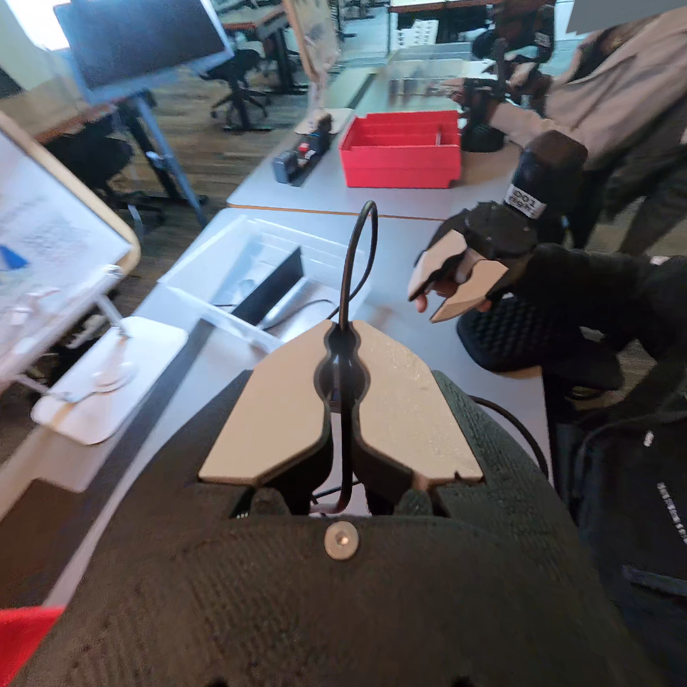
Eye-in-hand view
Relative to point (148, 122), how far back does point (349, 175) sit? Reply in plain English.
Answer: I'd say 15.1cm.
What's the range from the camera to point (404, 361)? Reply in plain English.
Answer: I'd estimate 10.0cm.
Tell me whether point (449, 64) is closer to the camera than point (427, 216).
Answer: No.
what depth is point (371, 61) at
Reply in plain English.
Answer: Roughly 389.5cm.
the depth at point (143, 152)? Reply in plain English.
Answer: Depth: 199.8cm.
